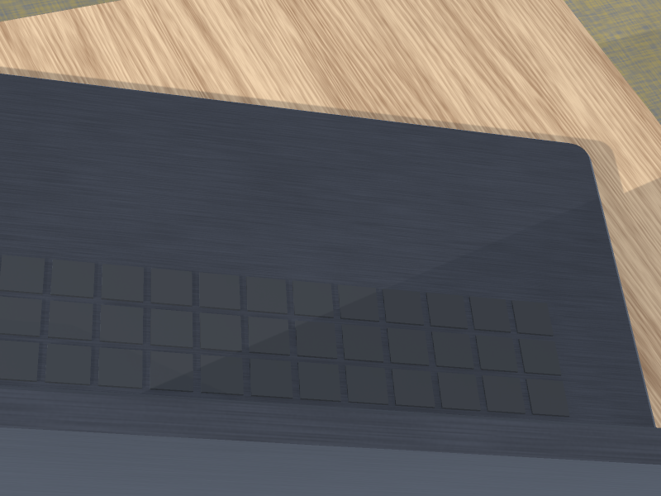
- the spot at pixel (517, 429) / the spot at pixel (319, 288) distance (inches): 10.5
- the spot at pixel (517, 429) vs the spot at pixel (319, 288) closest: spot at pixel (517, 429)
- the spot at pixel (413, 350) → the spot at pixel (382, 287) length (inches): 1.2
